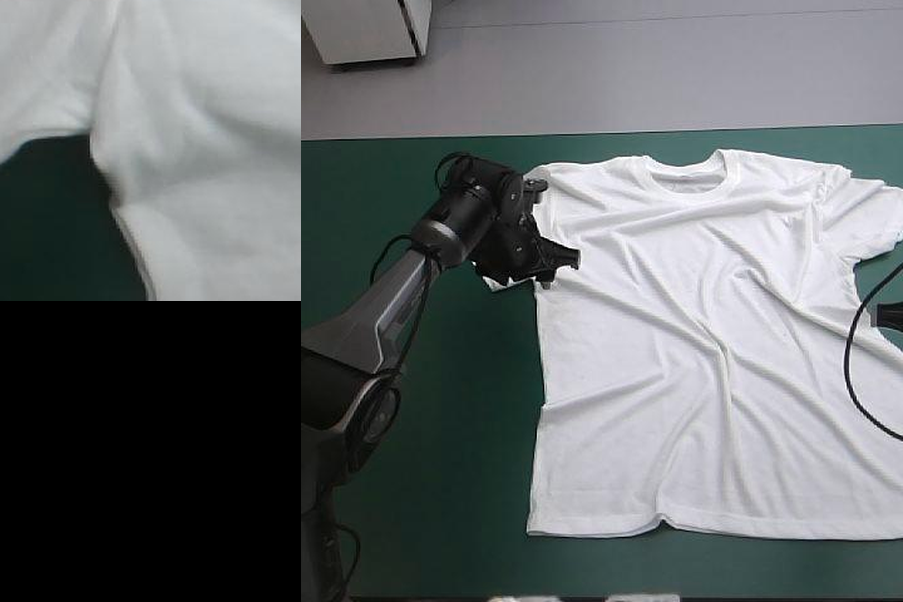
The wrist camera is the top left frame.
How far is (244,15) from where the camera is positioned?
0.177m

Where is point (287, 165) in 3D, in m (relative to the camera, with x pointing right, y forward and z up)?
(0.036, 0.182, -0.004)

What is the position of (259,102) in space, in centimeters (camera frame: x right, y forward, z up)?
(2.8, 17.7, 1.2)

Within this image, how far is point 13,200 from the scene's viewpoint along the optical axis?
18.2cm

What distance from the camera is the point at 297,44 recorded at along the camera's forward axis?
178 millimetres

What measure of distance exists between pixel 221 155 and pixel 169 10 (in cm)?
4.0

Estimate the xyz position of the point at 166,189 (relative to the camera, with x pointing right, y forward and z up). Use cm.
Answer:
(0.4, 18.1, -1.1)

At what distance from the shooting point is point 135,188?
178 mm

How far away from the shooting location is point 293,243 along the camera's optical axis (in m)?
0.186

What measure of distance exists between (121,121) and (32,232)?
0.041m

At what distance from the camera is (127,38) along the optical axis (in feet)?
0.573

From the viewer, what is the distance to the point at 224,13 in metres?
0.176

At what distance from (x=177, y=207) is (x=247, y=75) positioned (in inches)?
1.55

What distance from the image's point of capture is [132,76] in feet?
0.570

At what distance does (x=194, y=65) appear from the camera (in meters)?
0.175

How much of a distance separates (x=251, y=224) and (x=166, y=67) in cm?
4.9

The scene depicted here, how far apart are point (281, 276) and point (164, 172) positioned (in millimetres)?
45
